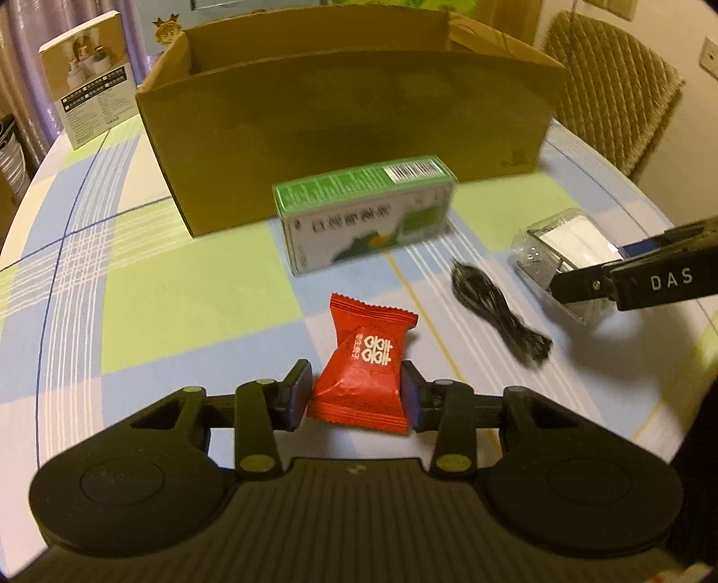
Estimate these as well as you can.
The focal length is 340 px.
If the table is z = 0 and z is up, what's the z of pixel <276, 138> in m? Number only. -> 0.070
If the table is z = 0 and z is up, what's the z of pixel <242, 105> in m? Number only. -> 0.100
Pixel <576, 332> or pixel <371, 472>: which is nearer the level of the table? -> pixel <576, 332>
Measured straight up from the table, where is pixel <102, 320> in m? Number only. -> 0.000
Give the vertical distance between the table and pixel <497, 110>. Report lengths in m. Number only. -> 0.077
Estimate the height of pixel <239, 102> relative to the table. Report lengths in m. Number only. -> 0.102
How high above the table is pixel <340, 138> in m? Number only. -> 0.062
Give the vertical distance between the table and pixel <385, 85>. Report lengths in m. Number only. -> 0.100
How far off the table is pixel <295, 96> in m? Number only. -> 0.099
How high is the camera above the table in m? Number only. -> 0.177
